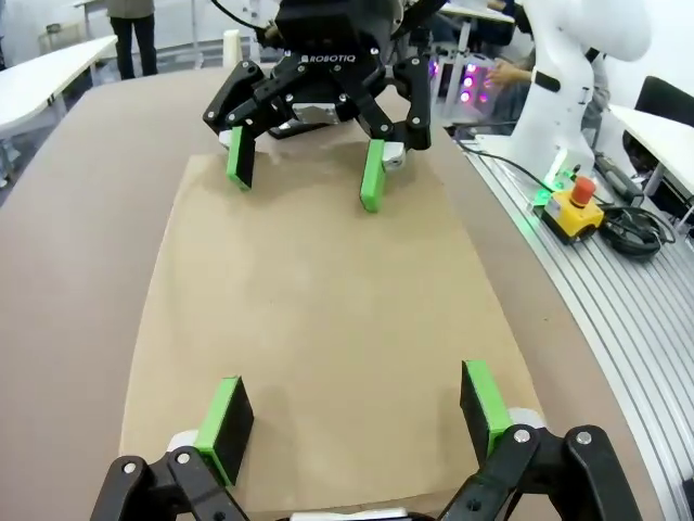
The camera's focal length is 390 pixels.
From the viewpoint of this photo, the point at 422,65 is 24.0 centimetres away.
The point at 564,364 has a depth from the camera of 27.6 centimetres.
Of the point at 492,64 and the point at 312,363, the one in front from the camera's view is the point at 312,363.
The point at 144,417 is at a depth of 13.6 centimetres.
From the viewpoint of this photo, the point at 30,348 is 23.4 centimetres away.
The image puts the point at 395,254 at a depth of 20.2 centimetres.
